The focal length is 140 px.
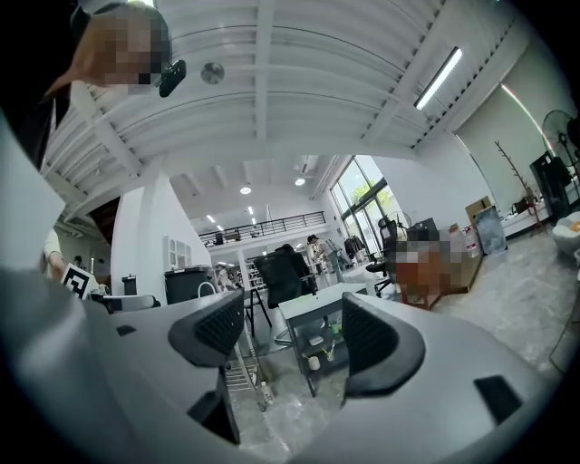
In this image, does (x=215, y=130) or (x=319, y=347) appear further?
(x=215, y=130)

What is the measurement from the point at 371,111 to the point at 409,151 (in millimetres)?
1848

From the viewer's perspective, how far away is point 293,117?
153.0 centimetres

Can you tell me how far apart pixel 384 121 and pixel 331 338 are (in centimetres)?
288.8

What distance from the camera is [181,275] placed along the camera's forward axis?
1.28m

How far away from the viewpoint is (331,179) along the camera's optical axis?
641.9 centimetres

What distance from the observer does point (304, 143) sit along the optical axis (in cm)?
184.5

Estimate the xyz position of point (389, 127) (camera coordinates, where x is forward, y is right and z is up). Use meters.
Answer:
(1.845, 1.801, 1.860)

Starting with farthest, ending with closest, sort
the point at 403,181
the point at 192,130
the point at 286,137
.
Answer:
the point at 403,181, the point at 286,137, the point at 192,130

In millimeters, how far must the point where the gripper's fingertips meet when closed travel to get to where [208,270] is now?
1806

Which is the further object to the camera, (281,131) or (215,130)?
(281,131)

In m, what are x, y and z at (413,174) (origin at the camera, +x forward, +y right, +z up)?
(2.737, 3.212, 1.425)

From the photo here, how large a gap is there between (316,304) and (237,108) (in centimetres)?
216.4

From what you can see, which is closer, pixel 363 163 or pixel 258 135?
pixel 258 135

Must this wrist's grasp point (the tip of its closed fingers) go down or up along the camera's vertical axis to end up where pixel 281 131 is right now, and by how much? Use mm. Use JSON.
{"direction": "up", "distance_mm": 1423}

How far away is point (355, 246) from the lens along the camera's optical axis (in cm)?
550.1

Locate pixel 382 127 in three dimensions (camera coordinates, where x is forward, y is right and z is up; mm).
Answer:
(1643, 1466, 1618)

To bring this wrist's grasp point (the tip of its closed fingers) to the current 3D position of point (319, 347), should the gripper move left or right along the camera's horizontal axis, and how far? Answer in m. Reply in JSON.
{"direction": "right", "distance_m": 0.249}

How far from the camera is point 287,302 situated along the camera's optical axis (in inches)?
46.67

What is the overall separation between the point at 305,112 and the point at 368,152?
4.653 feet

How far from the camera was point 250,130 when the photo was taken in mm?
1568

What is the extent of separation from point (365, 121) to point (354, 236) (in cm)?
475.0

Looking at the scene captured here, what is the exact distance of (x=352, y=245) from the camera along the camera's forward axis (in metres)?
5.52

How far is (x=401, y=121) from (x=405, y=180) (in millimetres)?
1852

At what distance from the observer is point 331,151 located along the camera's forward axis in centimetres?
201.4

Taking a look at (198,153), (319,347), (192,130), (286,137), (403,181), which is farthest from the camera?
(403,181)

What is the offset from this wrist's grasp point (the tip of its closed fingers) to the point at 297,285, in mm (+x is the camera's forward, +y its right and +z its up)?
(1225, 78, -516)
